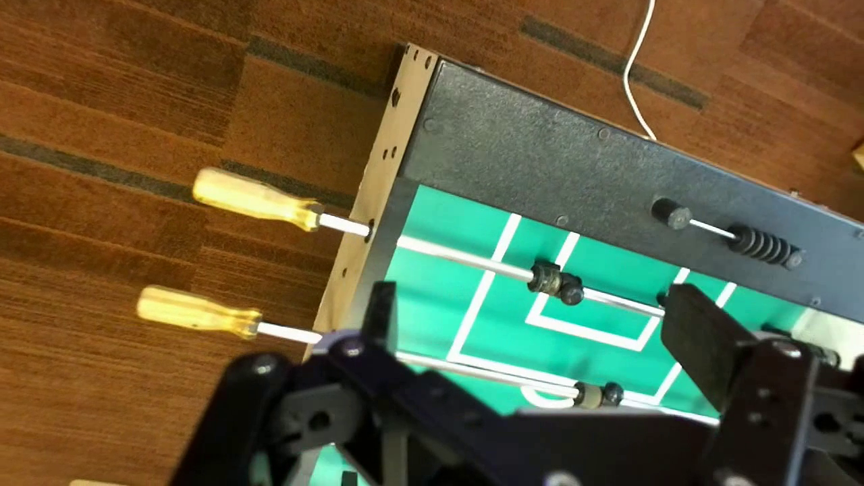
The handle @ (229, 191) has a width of 4 cm.
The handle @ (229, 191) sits 49 cm from the camera.
